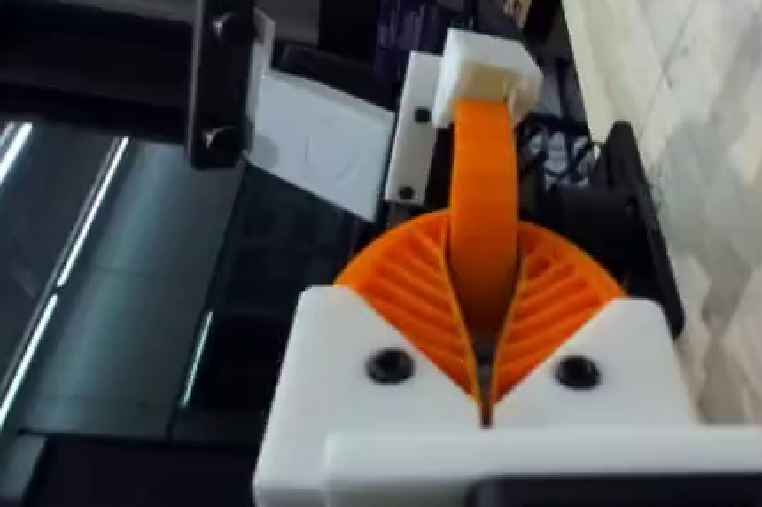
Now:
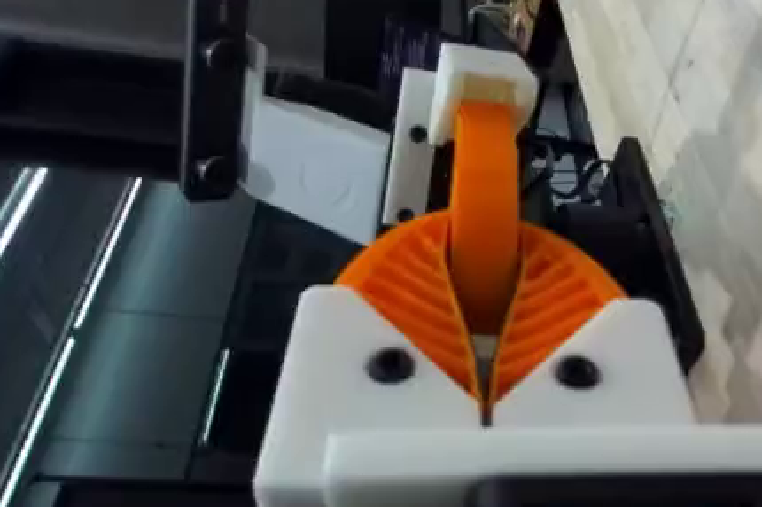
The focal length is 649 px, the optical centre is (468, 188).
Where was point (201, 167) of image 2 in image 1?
[207, 136]
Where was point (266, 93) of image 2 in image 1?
[272, 67]
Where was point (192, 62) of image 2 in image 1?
[201, 34]
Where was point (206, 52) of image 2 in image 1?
[215, 25]
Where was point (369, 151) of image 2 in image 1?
[373, 128]
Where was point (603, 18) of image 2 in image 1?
[601, 1]
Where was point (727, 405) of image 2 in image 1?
[702, 380]
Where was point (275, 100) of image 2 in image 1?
[281, 74]
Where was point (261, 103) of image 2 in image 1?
[267, 77]
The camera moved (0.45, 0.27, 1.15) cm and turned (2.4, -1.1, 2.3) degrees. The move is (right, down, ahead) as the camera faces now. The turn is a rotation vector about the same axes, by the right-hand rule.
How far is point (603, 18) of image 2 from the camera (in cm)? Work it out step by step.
Match in image 1: (601, 1)
Lens distortion: small
Corrected for the turn = (601, 1) rotated by (-2.4, 1.1, -2.3) degrees = (605, 24)
Disparity in y = 24 - 18 = 6 px, too small to triangulate
Depth by eye ~ 64.2 cm
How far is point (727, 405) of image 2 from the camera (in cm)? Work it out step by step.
Match in image 1: (702, 380)
Lens distortion: small
Corrected for the turn = (702, 380) rotated by (-2.4, 1.1, -2.3) degrees = (728, 401)
Disparity in y = 401 - 405 = -4 px, too small to triangulate
Depth by eye ~ 34.8 cm
